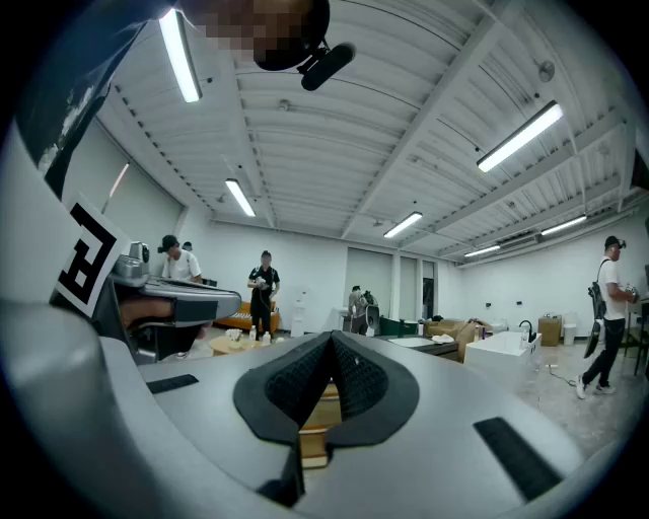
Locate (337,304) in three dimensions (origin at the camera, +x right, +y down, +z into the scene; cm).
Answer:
(11.7, 118.1, 381.5)

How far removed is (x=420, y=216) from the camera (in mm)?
2273

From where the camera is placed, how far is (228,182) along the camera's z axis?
6.054ft

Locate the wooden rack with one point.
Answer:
(312, 418)

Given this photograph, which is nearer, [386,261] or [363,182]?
[363,182]

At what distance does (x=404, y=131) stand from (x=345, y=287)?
3489mm

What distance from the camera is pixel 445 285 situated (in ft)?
14.69

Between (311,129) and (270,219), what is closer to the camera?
(311,129)

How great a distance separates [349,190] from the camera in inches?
95.23

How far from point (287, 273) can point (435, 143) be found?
12.316 ft

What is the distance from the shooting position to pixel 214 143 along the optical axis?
149.6cm

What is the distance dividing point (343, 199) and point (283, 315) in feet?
9.70

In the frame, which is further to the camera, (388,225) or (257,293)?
(388,225)

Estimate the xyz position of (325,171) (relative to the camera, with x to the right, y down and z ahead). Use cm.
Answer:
(-11.1, -126.5, 206.3)

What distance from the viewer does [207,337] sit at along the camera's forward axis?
6.817 feet

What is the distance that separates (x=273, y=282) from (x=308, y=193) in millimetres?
1708

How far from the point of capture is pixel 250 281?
2.42 metres

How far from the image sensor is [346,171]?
2021 millimetres
